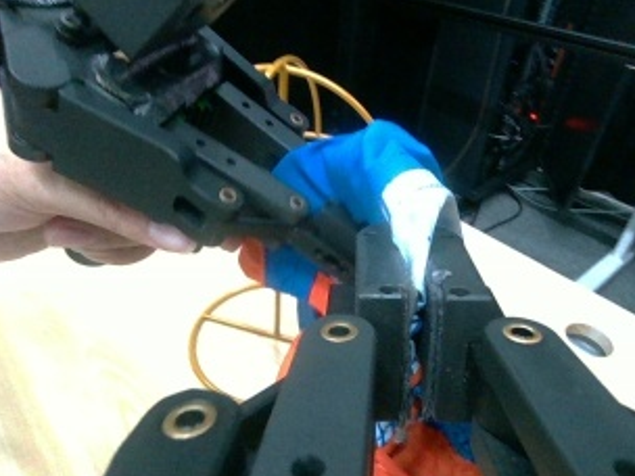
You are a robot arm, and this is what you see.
Calculate the distance from the surface at x=232, y=355 to the surface at x=418, y=236.
Answer:
About 13.7 in.
Give me the range from the camera to the surface at x=232, y=355.
Answer:
About 16.4 in.
Is the surface at x=333, y=97 nearer than 100 in to the camera or not? Return a boolean.
Answer:
True
